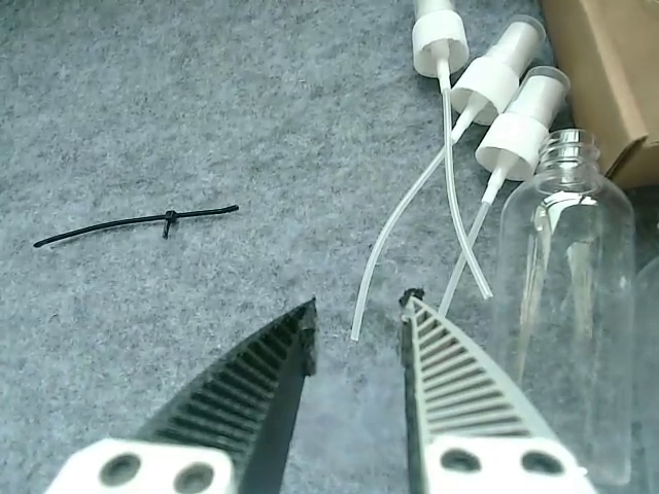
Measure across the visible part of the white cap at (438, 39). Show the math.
True size ~ 2.2 cm
Edges: (412, 39), (465, 39)
Apparent size = 465 - 412 = 53 px
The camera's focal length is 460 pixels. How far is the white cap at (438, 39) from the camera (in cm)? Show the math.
Depth = focal length * true size / apparent size = 460 * 2.2 / 53 = 19.1 cm
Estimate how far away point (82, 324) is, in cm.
22.2
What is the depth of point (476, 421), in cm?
8.5
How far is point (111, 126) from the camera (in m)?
0.251
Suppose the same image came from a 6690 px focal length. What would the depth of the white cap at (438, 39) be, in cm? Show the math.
Depth = focal length * true size / apparent size = 6690 * 2.2 / 53 = 277.7 cm
